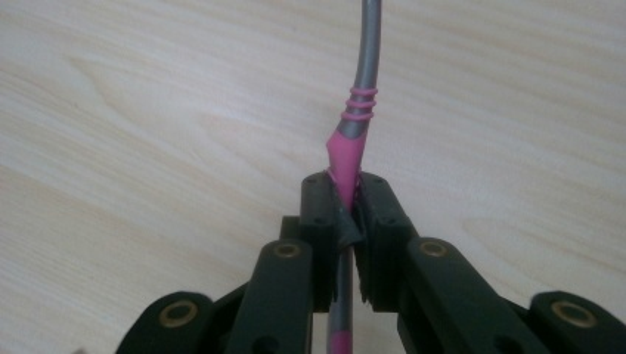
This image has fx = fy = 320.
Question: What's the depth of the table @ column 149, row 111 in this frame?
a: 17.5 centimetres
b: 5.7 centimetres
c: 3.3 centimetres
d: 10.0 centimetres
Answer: a: 17.5 centimetres

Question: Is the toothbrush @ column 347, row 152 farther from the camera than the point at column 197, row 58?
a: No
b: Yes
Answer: a: No

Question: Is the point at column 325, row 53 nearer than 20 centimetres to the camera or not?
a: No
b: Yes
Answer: b: Yes

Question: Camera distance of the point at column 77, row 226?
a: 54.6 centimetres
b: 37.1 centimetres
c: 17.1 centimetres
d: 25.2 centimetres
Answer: c: 17.1 centimetres

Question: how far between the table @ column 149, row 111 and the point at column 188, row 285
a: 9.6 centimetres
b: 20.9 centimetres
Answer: a: 9.6 centimetres

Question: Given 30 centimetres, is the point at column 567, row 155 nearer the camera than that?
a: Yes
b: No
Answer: a: Yes

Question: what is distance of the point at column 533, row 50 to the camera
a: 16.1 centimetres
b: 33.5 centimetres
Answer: a: 16.1 centimetres

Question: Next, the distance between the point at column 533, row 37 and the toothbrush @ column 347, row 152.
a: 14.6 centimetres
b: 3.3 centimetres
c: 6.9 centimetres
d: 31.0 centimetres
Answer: a: 14.6 centimetres

